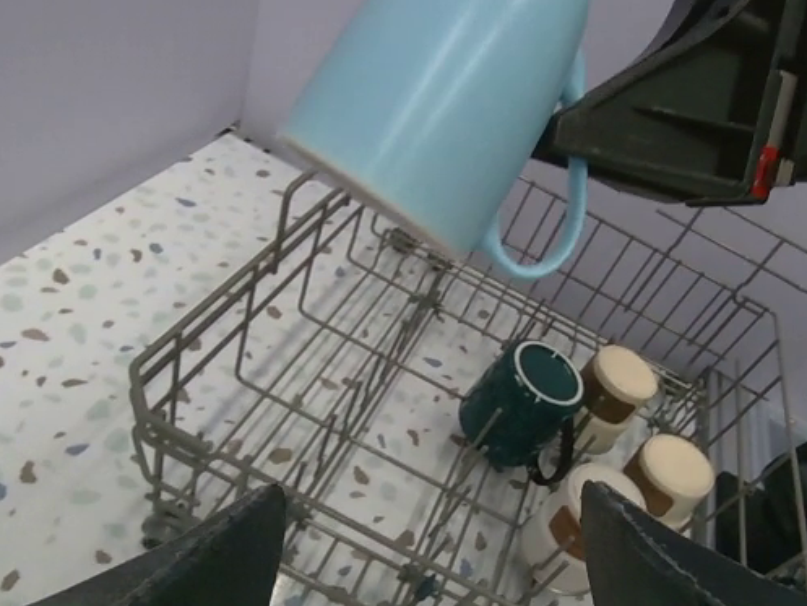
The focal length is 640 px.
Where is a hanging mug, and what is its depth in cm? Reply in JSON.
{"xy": [442, 106], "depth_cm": 19.9}
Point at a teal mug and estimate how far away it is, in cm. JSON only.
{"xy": [523, 406], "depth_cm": 52.7}
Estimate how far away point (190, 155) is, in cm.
76.6
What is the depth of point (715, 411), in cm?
82.4
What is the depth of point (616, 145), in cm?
24.2
